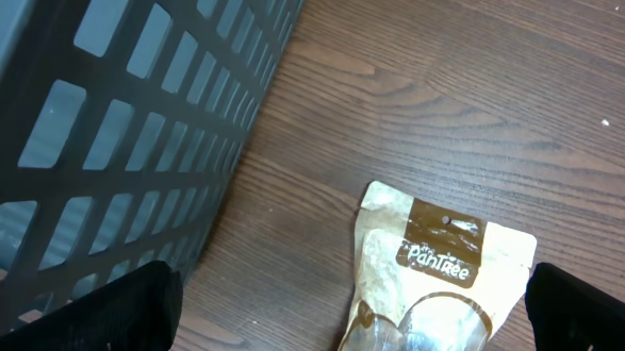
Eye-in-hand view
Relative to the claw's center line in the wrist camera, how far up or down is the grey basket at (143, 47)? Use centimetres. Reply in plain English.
Approximately 5.5 cm up.
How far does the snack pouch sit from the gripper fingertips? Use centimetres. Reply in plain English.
Close to 23.0 cm.
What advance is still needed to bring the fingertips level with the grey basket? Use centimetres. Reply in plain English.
Roughly 5.8 cm.
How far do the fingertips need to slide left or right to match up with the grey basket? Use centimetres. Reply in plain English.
Best guess: 7.1 cm to the left.
